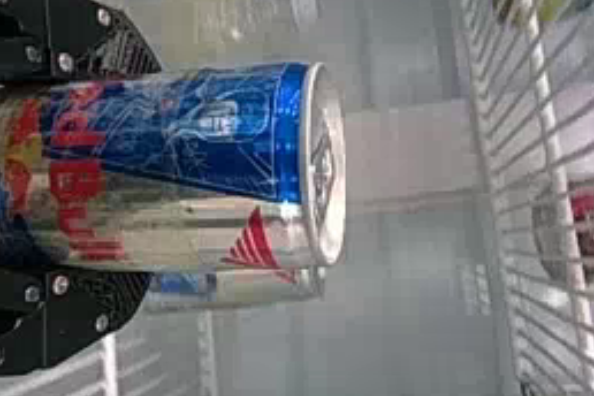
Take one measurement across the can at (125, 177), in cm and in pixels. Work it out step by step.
Real size ≈ 4.8 cm
Endpoints: (123, 81), (128, 267)
Apparent size = √((128 − 123)² + (267 − 81)²) = 186 px
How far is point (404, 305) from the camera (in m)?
0.473
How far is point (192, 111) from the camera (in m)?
0.116
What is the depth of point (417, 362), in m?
0.464
